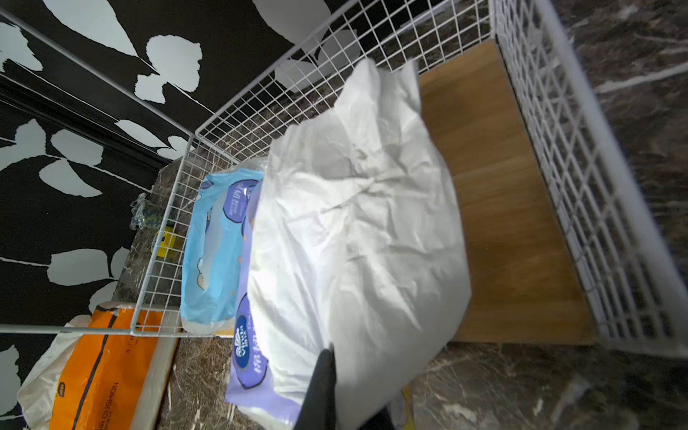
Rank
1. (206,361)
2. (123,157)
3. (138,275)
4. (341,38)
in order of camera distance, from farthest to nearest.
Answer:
(123,157) → (138,275) → (341,38) → (206,361)

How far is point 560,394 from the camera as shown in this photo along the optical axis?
0.361 feet

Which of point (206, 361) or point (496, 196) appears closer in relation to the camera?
point (496, 196)

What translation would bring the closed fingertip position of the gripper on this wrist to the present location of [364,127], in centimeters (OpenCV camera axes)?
(0.9, -8.6, 0.1)

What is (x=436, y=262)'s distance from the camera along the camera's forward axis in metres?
0.074

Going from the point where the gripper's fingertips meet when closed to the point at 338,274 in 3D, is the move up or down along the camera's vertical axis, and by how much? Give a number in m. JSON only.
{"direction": "up", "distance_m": 0.035}

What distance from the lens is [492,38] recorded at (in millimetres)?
178

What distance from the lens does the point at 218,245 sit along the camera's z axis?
0.212 metres

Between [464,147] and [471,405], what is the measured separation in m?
0.137

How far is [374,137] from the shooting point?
9.1 centimetres

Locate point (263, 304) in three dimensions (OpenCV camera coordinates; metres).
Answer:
(-0.030, 0.031, 0.096)

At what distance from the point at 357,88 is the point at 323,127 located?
2.2cm

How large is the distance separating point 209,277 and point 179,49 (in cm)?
32.5

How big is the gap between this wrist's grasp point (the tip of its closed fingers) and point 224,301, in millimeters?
118

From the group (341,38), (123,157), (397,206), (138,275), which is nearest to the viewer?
(397,206)

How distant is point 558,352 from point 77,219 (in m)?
0.768

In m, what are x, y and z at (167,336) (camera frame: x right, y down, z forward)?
(-0.157, 0.097, 0.218)

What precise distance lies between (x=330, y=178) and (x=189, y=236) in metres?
0.196

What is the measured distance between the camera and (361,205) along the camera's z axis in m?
0.081

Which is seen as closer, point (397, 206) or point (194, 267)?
point (397, 206)

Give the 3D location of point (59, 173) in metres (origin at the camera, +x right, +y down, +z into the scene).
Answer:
(-0.573, -0.091, 0.490)

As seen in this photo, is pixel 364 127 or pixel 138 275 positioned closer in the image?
pixel 364 127

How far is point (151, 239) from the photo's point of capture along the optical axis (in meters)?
0.483

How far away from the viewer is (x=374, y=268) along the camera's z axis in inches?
2.86

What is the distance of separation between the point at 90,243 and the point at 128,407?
0.432 meters

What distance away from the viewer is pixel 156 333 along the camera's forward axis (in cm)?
21.1

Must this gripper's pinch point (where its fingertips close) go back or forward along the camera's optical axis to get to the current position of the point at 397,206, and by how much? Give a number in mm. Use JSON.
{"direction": "back", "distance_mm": 17}
